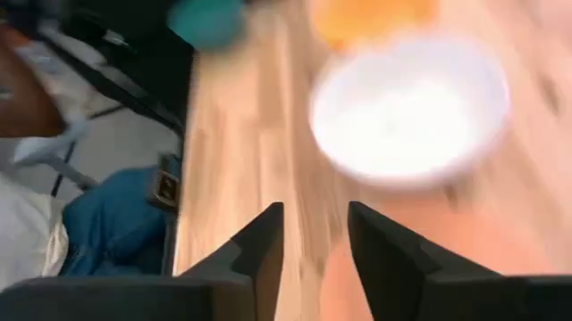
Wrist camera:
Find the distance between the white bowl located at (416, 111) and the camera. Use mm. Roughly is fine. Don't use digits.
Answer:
Three hundred thirty-six millimetres
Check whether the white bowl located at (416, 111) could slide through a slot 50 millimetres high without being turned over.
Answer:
No
